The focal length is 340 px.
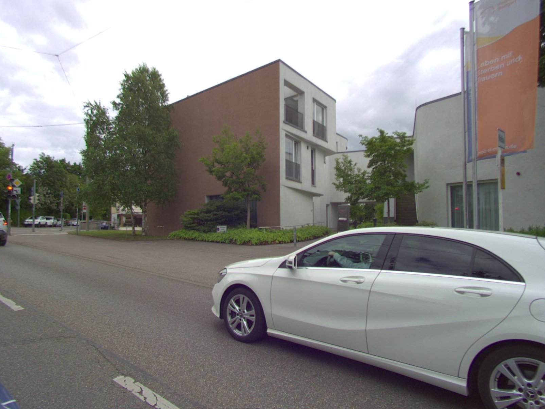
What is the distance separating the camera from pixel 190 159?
24.2 meters

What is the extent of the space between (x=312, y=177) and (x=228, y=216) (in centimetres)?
762

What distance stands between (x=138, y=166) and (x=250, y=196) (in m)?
8.77

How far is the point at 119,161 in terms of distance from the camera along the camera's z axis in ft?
62.3

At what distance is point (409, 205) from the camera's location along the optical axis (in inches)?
881

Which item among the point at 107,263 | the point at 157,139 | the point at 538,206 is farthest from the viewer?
the point at 157,139

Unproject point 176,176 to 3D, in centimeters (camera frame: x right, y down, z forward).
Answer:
(-709, -201, 2467)

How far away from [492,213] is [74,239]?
22.6 meters

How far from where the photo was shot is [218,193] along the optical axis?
72.7 ft

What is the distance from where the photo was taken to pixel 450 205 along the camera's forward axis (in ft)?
56.8

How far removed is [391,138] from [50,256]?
15629mm

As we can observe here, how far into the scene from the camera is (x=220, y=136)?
22.3m

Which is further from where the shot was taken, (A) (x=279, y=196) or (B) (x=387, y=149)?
(A) (x=279, y=196)

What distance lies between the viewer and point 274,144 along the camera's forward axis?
1941 cm

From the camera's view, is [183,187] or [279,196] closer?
[279,196]

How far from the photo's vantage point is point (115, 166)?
69.8 feet

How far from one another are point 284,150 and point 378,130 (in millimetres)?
5288

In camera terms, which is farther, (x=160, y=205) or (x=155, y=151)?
(x=160, y=205)

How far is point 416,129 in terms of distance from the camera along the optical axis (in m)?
19.3

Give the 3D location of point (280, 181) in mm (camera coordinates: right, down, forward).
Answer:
(400, -1221, 19037)

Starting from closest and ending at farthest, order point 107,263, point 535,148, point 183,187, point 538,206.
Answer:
point 535,148 → point 107,263 → point 538,206 → point 183,187

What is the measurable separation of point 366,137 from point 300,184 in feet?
19.6

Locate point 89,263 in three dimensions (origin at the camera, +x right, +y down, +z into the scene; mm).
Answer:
(-5972, 1859, 10702)
